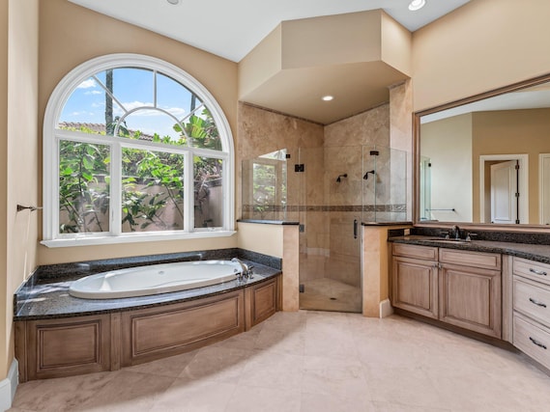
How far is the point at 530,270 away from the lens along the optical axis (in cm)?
196

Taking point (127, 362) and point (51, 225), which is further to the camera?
point (51, 225)

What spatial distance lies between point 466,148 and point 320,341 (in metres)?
2.42

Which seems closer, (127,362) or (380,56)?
(127,362)

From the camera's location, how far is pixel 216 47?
3.31m

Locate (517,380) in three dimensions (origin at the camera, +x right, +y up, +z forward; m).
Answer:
(1.61, -1.17, 1.81)

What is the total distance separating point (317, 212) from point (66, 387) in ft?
10.2

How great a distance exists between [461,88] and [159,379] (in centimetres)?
369

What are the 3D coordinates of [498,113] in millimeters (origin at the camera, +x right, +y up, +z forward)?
(2134, 888, 2596)

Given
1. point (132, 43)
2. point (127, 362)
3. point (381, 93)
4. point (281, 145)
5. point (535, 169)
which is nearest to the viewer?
point (127, 362)

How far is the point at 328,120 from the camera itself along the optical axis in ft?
14.5

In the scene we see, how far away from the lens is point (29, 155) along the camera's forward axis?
2066mm

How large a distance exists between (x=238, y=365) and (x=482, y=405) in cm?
151

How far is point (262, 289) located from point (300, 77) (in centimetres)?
234

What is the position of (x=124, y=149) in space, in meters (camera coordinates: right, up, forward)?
(-1.67, 0.63, 2.91)

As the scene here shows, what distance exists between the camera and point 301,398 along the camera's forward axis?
158cm

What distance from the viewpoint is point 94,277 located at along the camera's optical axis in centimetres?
236

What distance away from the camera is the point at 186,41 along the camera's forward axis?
320 centimetres

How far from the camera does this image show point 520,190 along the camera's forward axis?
96.8 inches

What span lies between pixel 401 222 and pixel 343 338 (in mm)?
1488

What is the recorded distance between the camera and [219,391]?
164 cm

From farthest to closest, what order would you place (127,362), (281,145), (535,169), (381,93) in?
(281,145), (381,93), (535,169), (127,362)

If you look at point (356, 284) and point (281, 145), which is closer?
point (356, 284)
